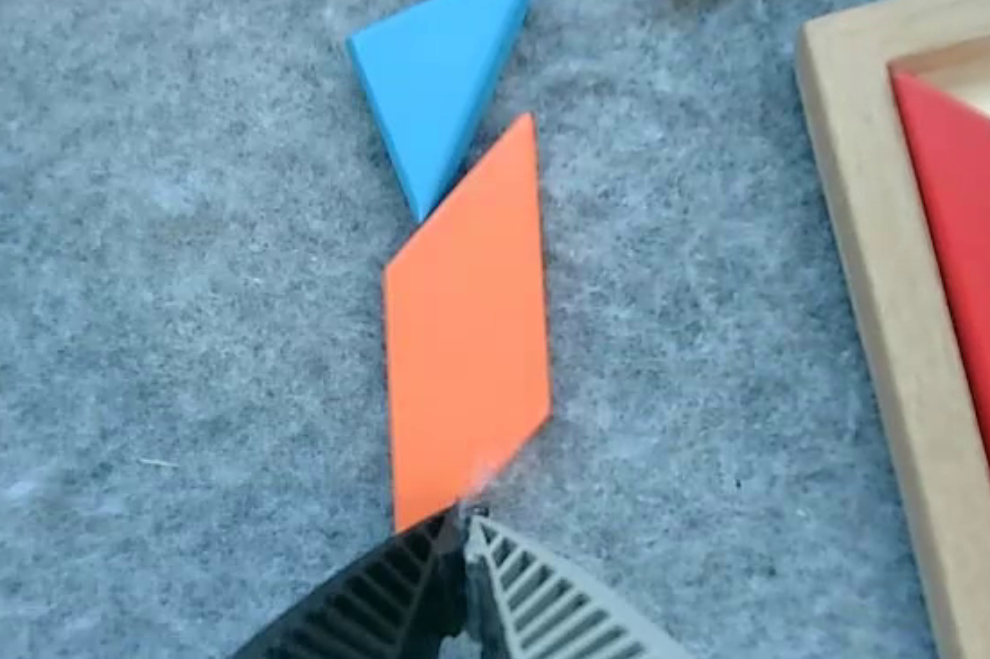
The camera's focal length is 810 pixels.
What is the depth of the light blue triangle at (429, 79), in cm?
13.3
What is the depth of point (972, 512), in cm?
11.5
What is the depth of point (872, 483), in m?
0.125
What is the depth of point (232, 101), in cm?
14.0
